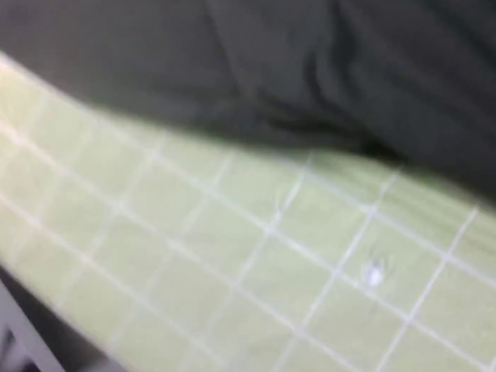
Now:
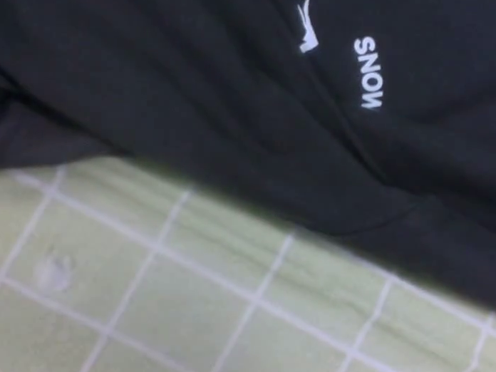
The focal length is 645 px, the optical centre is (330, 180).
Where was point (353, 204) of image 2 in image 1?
out of view
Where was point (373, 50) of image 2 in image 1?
out of view
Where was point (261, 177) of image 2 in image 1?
out of view
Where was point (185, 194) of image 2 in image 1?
[472, 214]
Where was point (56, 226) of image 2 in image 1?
[375, 237]
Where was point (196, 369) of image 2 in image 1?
[478, 358]
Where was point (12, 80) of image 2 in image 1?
[352, 130]
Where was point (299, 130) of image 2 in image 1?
out of view
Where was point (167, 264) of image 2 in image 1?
[456, 270]
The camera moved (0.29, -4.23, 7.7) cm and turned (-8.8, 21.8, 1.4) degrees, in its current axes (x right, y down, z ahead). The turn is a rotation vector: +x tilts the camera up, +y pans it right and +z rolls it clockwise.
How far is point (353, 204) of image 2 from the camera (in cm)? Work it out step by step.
Match in image 1: out of view, so can't triangulate
Depth by eye ≈ 28.5 cm
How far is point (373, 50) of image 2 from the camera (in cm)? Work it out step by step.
Match in image 1: out of view, so can't triangulate
Depth by eye ≈ 28.9 cm
